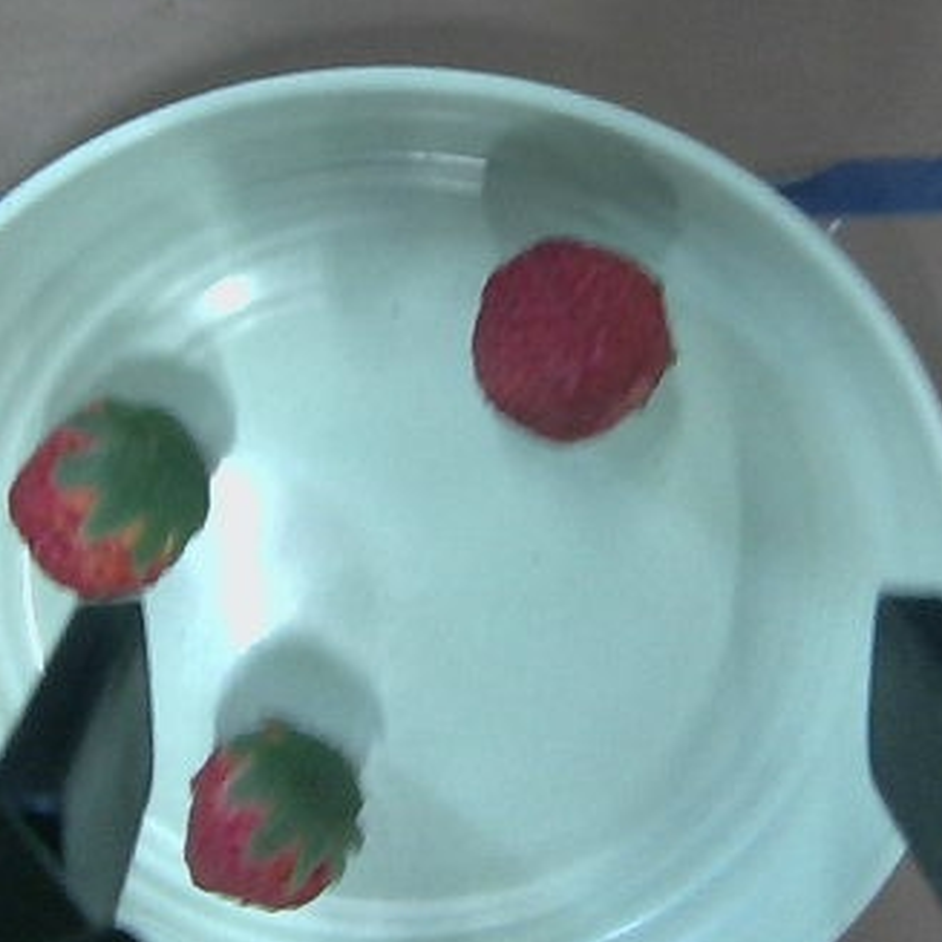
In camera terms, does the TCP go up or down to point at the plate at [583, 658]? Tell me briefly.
Down, in the image.

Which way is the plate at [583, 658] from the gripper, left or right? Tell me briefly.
Looks like right.

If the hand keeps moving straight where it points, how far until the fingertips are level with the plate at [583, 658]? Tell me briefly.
Something like 8.4 centimetres.

